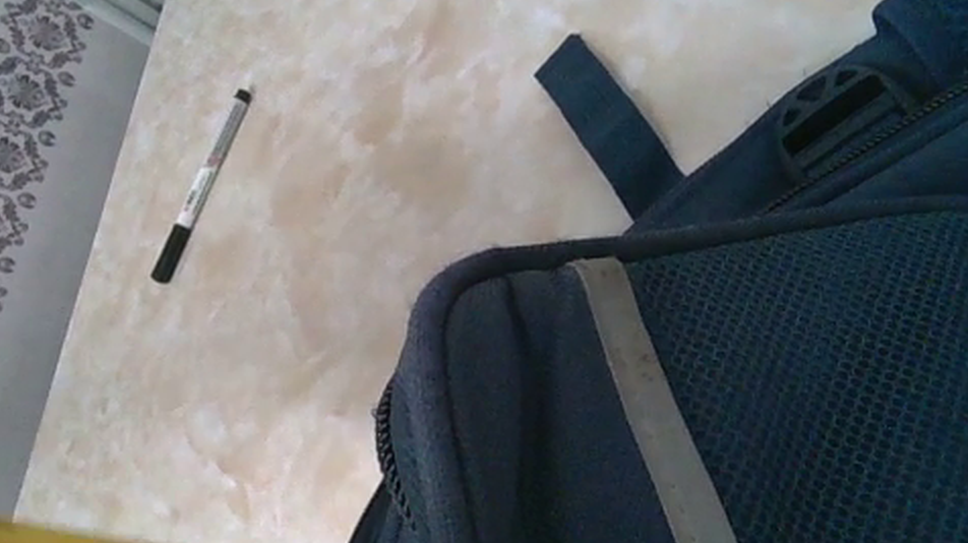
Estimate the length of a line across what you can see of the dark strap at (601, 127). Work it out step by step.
Actual span ≈ 2.5 cm
Opposite edges: (581, 142), (635, 105)
Apparent span = √((635 - 581)² + (142 - 105)²) = 65 px
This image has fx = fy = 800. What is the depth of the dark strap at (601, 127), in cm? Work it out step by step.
Distance from the camera = focal length × actual span / apparent span = 800 × 2.5 / 65 = 30.8 cm
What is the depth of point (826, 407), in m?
0.127
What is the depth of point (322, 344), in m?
0.410
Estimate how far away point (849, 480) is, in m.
0.121
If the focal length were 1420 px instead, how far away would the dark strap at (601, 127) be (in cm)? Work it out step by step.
Distance from the camera = focal length × actual span / apparent span = 1420 × 2.5 / 65 = 54.6 cm
